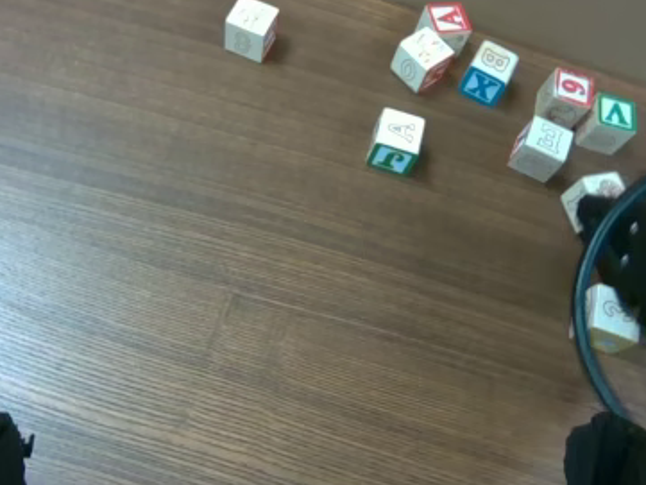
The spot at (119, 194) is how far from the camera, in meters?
Approximately 0.373 meters
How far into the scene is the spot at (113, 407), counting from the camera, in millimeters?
Approximately 319 millimeters
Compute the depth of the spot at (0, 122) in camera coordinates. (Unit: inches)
Approximately 15.0 inches
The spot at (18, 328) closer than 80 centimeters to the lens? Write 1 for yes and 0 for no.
1
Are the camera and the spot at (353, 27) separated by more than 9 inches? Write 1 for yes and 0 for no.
1
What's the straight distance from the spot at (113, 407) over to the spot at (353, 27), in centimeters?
Approximately 33.4 centimeters
